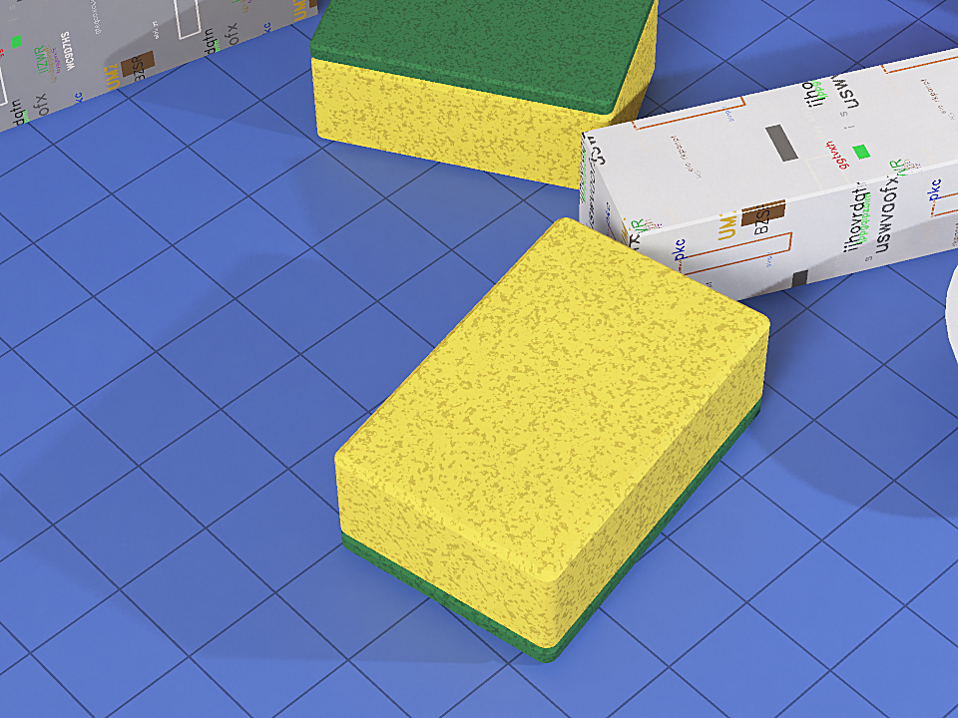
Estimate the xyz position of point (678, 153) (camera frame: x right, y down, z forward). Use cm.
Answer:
(5.7, -5.9, 72.9)

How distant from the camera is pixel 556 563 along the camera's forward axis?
2.085 ft

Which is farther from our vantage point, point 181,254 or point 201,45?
point 201,45

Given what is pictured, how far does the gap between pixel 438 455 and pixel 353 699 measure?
66 millimetres

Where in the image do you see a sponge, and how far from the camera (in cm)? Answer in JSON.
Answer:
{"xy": [552, 436], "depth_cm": 66.2}

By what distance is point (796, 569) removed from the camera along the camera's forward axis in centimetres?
68.1

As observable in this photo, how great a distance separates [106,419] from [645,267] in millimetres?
157

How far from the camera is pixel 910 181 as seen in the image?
72.6 cm

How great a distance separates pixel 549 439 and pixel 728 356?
0.182 ft

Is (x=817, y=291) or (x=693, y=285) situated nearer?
(x=693, y=285)

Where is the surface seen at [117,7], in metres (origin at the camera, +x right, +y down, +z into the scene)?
(-0.110, -0.107, 0.780)

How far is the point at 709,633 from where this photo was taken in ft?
2.193

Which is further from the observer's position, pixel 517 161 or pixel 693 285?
pixel 517 161

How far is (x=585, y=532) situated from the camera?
64.2 cm

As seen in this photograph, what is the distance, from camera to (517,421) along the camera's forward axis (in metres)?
0.665

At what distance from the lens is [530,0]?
76.9 cm

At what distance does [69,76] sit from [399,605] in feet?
0.716

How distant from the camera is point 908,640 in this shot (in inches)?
26.23
